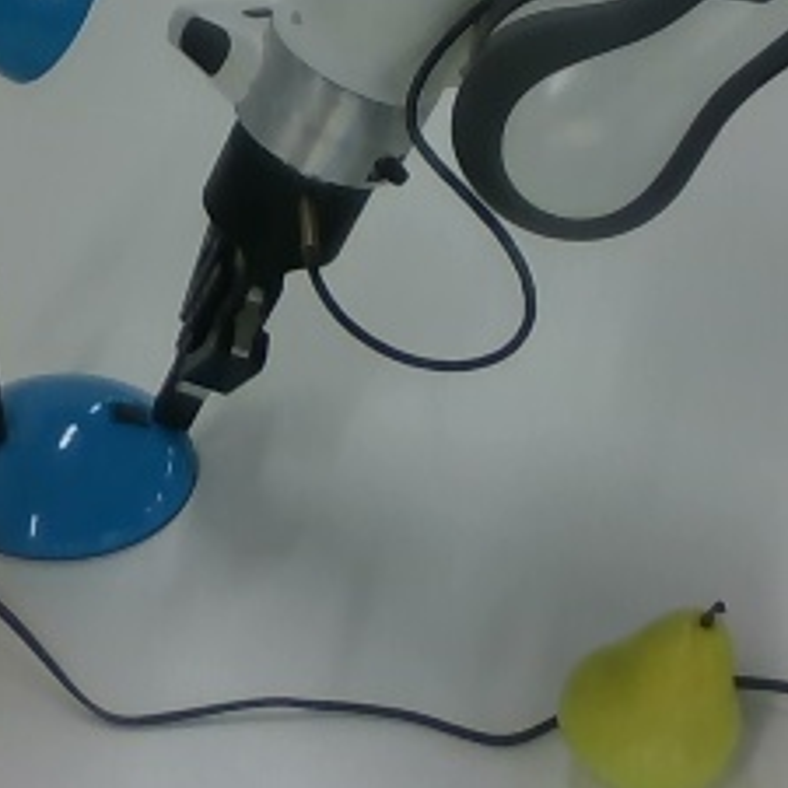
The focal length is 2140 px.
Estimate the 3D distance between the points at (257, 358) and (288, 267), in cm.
4.6
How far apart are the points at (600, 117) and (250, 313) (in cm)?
23.0
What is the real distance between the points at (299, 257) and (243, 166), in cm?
5.1
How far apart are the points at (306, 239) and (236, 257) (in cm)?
4.4
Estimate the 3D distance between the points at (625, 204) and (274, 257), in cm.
19.6
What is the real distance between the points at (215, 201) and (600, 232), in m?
0.204
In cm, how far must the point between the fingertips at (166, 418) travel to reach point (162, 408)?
1.6
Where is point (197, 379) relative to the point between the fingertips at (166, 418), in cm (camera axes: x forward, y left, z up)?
-5.3, -1.5, 2.2
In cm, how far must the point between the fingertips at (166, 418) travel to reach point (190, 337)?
6.5
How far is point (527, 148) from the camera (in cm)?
86.0
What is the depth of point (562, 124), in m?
0.851
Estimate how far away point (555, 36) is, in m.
0.857
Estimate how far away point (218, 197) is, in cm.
101.3
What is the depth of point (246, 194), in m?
1.001
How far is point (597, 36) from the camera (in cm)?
84.7
